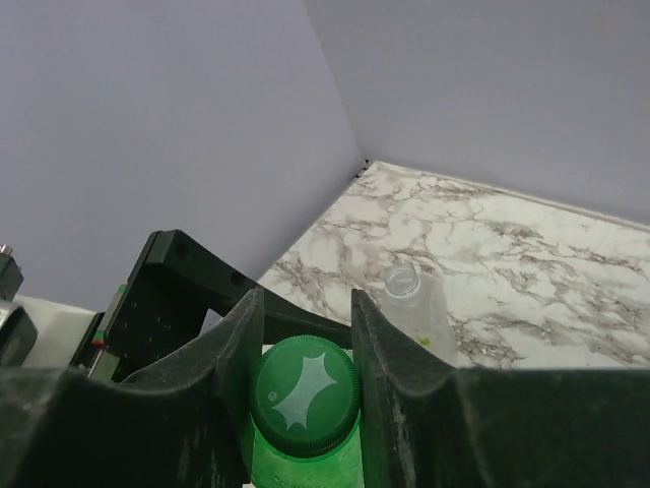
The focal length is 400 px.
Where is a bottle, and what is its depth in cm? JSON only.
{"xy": [306, 391], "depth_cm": 10.0}
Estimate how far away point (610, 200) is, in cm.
64.5
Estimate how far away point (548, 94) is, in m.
0.586
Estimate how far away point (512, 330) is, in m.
0.590
